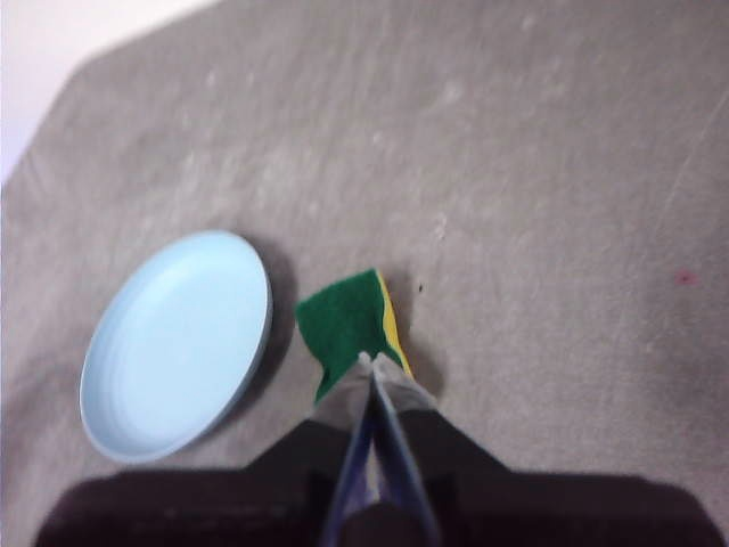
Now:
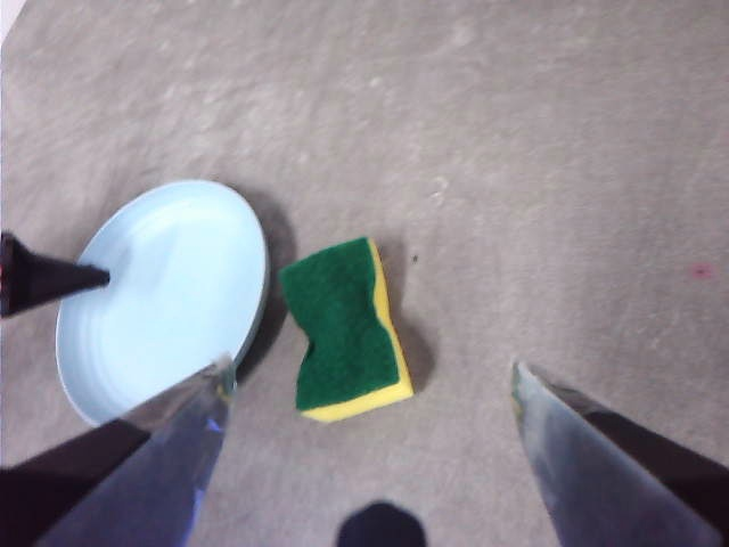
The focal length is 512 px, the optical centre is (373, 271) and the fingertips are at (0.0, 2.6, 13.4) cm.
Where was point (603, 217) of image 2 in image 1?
[591, 237]
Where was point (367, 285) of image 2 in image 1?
[376, 312]
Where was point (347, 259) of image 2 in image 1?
[357, 289]
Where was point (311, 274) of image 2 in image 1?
[323, 305]
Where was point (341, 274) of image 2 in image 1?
[351, 303]
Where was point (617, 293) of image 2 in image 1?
[610, 304]
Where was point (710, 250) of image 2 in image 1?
[692, 258]
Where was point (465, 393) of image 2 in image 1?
[474, 409]
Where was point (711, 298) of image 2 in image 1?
[697, 301]
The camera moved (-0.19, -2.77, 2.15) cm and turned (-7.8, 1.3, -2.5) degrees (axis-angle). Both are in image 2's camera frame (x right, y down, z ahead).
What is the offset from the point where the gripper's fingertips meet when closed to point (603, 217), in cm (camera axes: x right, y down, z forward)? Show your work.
In image 1: (591, 237)
Lens distortion: small
With the camera's turn undone = (591, 237) rotated by (7.8, -1.3, 2.5) degrees = (584, 176)
Disparity in y = 176 − 217 = -41 px
Pixels from centre = 176 − 271 = -95 px
Depth = (focal length × move down − pixels from centre × move ahead) / disparity = (512 × (-2.77) − (-95) × 2.15) / (-41) = (-1418.24 − (-204.25)) / (-41) = -1213.99 / (-41) = 29.6 cm
Right of the camera = (x − centre x) × depth / focal length = (603 − 373) × 29.6 / 512 = 13.3 cm
Down from the camera = (y − centre y) × depth / focal length = (217 − 271) × 29.6 / 512 = -3.1 cm
Offset = (right, down, depth) − fingertips = (13.3, -3.1, 29.6) − (0.0, 2.6, 13.4) = (13.3, -5.7, 16.2) cm
Between the fingers? no
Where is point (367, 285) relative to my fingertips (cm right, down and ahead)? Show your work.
In image 1: (376, 312)
Lens distortion: small
With the camera's turn undone = (376, 312) rotated by (7.8, -1.3, 2.5) degrees = (364, 242)
Disparity in y = 242 − 285 = -43 px
Pixels from centre = 242 − 271 = -29 px
Depth = (focal length × move down − pixels from centre × move ahead) / disparity = (512 × (-2.77) − (-29) × 2.15) / (-43) = (-1418.24 − (-62.35)) / (-43) = -1355.89 / (-43) = 31.5 cm
Right of the camera = (x − centre x) × depth / focal length = (367 − 373) × 31.5 / 512 = -0.4 cm
Down from the camera = (y − centre y) × depth / focal length = (285 − 271) × 31.5 / 512 = 0.9 cm
Offset = (right, down, depth) − fingertips = (-0.4, 0.9, 31.5) − (0.0, 2.6, 13.4) = (-0.4, -1.7, 18.1) cm
Between the fingers? no
